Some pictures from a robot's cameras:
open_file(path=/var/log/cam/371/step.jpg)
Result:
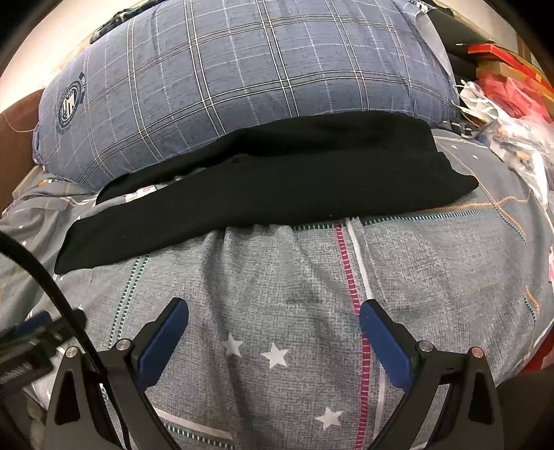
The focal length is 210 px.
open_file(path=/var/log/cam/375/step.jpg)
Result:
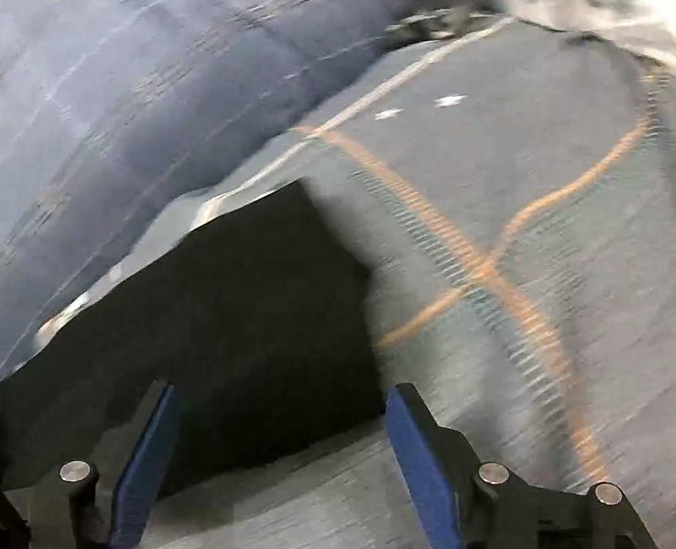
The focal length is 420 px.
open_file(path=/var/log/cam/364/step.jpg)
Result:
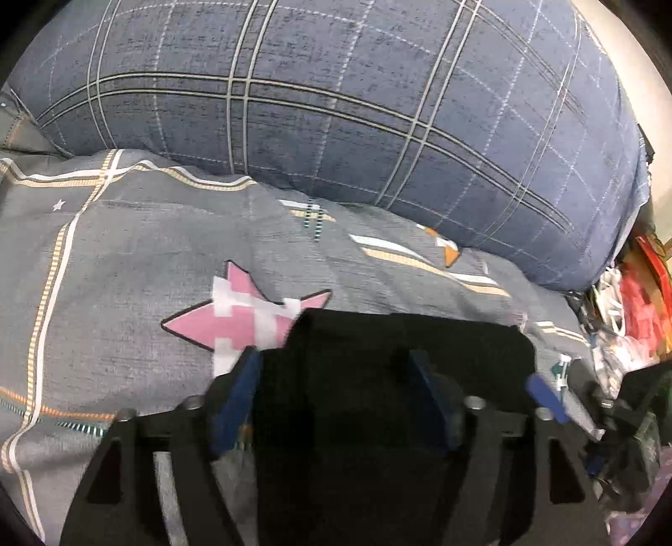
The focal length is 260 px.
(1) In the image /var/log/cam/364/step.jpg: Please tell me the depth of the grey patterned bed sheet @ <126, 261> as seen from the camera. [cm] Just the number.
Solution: 12.6
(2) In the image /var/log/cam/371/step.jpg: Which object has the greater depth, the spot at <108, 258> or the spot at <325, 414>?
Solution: spot at <108, 258>
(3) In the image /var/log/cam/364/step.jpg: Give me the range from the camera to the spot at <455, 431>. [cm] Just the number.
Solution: 6.5
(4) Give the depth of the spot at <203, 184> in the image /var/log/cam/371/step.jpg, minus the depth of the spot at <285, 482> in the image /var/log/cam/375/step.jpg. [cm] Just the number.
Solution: 6.6
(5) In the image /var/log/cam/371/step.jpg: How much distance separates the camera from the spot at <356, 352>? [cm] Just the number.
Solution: 10.8
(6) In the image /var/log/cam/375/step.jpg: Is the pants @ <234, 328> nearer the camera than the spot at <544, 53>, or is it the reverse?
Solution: pants @ <234, 328>
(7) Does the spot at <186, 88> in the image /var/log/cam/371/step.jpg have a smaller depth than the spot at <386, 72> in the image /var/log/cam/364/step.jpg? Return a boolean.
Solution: false
